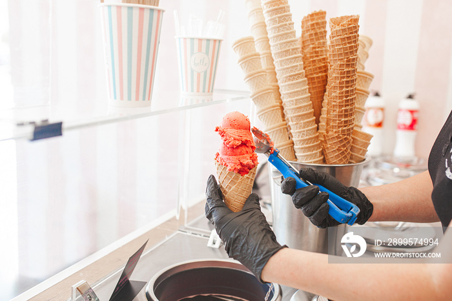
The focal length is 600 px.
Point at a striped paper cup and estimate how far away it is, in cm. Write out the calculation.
Position in the image: (130, 51)
Edges: (130, 4), (130, 105)
Apparent size = 105 - 4 = 101 px
Real size ≈ 14.1 cm
Depth = focal length × real size / apparent size = 600 × 14.1 / 101 = 83.8 cm
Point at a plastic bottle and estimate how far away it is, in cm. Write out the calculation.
Position in the image: (374, 123)
Edges: (374, 93), (375, 156)
Apparent size = √((375 - 374)² + (156 - 93)²) = 63 px
Real size ≈ 20.6 cm
Depth = focal length × real size / apparent size = 600 × 20.6 / 63 = 196.2 cm
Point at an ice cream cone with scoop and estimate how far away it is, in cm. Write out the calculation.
Position in the image: (236, 159)
Edges: (236, 112), (236, 211)
Apparent size = 211 - 112 = 99 px
Real size ≈ 15.1 cm
Depth = focal length × real size / apparent size = 600 × 15.1 / 99 = 91.5 cm
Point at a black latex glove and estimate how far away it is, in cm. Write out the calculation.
Position in the image: (241, 229)
Edges: (208, 180), (266, 263)
Apparent size = √((266 - 208)² + (263 - 180)²) = 101 px
Real size ≈ 14.7 cm
Depth = focal length × real size / apparent size = 600 × 14.7 / 101 = 87.3 cm
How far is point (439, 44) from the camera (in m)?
1.90
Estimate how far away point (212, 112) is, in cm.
200.5
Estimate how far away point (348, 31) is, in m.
1.04
